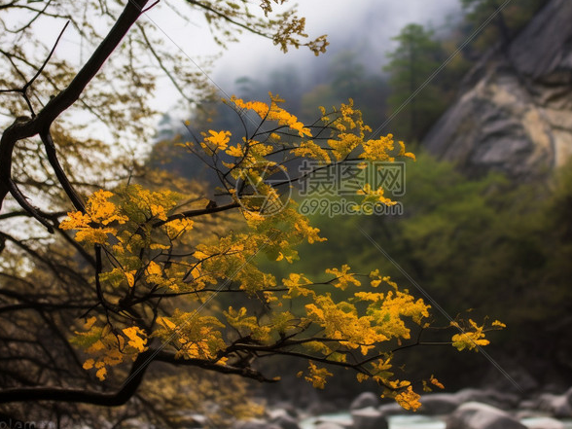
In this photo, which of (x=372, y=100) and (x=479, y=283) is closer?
(x=479, y=283)

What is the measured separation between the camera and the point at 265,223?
1.84 meters

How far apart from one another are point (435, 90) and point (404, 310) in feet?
102

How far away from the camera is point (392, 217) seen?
23.9 m

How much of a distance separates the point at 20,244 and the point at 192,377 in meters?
2.47

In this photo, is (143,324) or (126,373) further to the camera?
(126,373)

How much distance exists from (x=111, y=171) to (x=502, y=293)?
17072 mm

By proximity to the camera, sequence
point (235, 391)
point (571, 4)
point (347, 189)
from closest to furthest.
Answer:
point (347, 189), point (235, 391), point (571, 4)

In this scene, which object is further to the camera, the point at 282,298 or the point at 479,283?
the point at 479,283

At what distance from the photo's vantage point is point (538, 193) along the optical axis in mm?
20799

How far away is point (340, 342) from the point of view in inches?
75.7

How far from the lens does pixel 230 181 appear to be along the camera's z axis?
2.03 m

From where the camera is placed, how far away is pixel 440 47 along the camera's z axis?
31.9 meters

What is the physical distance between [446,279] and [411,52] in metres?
15.7

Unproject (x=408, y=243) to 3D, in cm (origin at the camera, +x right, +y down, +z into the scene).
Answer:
(456, 108, 2108)

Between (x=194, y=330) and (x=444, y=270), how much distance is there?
64.6 ft

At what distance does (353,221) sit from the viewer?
20.5 meters

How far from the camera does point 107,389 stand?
4.97 metres

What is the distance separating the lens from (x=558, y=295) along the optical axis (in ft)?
57.1

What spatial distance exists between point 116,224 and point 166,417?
3017mm

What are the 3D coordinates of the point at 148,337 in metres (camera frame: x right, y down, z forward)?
(-0.44, 0.39, 1.89)

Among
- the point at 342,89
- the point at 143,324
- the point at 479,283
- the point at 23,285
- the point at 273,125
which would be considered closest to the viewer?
the point at 143,324

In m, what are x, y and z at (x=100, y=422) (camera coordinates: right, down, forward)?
(-1.58, 1.77, 5.06)
